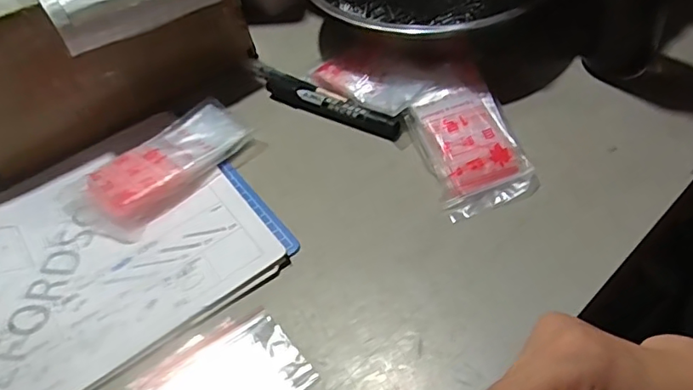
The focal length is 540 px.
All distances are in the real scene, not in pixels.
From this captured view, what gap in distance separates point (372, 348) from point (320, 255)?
0.085m

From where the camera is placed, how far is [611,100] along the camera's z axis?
440 millimetres

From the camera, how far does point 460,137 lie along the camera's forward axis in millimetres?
418

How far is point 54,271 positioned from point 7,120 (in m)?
0.131

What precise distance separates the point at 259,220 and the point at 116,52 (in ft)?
0.671

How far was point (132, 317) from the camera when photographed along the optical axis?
0.384 metres

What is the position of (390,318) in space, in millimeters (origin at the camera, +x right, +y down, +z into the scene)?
(30, 80, 348)

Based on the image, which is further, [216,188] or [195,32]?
[195,32]

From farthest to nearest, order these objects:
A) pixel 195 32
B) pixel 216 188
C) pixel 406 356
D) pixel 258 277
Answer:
pixel 195 32, pixel 216 188, pixel 258 277, pixel 406 356

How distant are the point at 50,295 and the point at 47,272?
2.2 centimetres

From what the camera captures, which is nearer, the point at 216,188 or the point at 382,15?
the point at 216,188

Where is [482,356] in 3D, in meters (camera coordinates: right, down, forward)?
(0.084, 0.100, 0.322)

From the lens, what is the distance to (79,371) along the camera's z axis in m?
0.366

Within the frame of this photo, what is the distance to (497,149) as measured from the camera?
0.407 m

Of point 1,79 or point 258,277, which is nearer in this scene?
point 258,277

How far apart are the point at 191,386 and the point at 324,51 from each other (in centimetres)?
34.4

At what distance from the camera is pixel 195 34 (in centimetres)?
53.3

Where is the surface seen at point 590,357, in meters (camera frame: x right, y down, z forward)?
(0.098, 0.066, 0.204)

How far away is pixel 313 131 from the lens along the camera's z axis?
0.474m

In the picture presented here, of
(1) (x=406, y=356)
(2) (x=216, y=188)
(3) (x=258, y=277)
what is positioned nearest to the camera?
(1) (x=406, y=356)

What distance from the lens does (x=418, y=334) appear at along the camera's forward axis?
0.334m

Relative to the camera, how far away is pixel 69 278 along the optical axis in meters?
0.417

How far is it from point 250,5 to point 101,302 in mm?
360
